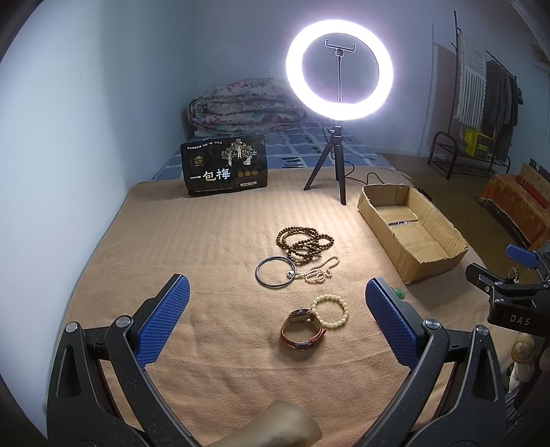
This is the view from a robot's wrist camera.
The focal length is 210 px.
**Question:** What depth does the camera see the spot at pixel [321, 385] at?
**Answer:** It's roughly 204 millimetres from the lens.

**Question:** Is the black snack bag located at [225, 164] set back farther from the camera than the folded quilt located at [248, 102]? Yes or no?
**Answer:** no

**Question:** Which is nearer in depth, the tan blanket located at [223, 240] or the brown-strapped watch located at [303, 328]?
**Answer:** The brown-strapped watch is in front.

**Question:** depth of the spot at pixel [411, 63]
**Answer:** It's 1271 millimetres away.

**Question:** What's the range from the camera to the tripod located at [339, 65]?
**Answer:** I'd estimate 381 millimetres.

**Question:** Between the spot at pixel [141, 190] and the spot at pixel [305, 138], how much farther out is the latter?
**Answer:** The spot at pixel [305, 138] sits 464 millimetres further back.

